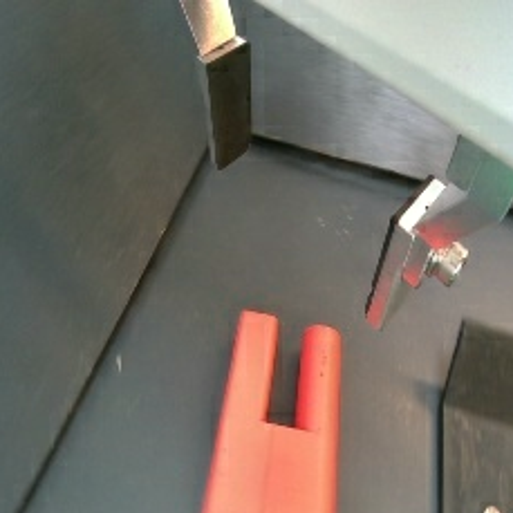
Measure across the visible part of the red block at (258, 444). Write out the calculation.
Actual span ≈ 6.0 cm
Edge pixels: (218, 437), (334, 458)
Span in pixels = √((334 − 218)² + (458 − 437)²) = 118 px
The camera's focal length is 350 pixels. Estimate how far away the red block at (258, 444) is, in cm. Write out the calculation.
Distance = focal length × actual span / span in pixels = 350 × 6.0 / 118 = 17.8 cm
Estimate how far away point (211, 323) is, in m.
0.236
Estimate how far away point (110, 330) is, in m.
0.220
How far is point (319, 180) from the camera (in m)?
0.305
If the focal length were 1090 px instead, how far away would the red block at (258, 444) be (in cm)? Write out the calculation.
Distance = focal length × actual span / span in pixels = 1090 × 6.0 / 118 = 55.4 cm
